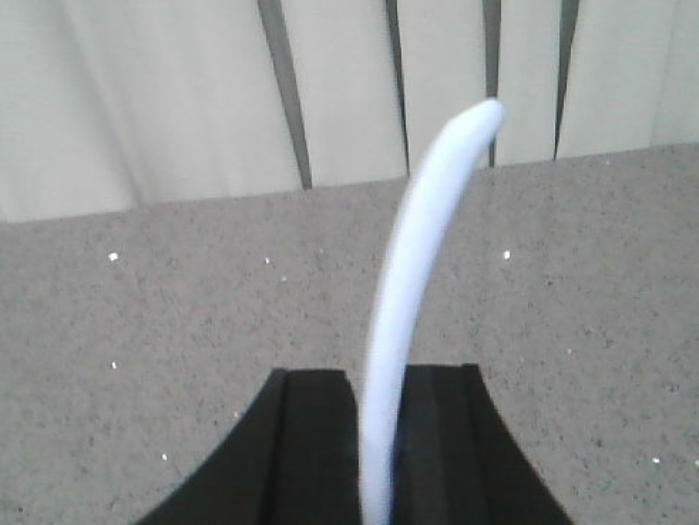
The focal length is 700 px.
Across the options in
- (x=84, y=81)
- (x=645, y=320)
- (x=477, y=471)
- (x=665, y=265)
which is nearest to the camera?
(x=477, y=471)

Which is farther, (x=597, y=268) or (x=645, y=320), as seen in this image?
(x=597, y=268)

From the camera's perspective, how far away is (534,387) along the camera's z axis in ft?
1.58

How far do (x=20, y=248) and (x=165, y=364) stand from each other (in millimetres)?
219

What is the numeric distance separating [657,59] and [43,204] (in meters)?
0.57

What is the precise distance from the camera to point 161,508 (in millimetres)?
78

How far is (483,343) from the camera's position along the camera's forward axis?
1.691ft

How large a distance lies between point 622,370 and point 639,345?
0.03 metres

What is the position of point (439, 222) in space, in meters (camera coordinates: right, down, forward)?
(0.013, -0.006, 0.098)

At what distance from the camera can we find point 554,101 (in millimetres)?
624

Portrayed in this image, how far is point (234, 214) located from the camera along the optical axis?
65.7 centimetres

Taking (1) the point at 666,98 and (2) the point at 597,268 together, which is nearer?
(2) the point at 597,268

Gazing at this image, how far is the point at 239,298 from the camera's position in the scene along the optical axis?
57.8cm

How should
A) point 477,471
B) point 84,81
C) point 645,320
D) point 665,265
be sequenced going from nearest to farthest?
point 477,471, point 645,320, point 665,265, point 84,81

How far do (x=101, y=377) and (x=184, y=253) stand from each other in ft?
0.45

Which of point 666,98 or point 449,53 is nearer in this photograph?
point 449,53

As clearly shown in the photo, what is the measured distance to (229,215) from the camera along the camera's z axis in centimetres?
65.8

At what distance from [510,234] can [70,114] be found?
395 millimetres

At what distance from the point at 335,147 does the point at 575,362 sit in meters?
0.29

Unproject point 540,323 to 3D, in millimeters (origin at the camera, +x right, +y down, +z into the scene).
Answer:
(142, 46, 523)

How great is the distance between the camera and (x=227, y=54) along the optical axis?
0.58 m

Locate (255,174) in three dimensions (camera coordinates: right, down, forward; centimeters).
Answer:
(-8.8, -8.3, 66.3)

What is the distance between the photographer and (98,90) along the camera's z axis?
0.63 metres
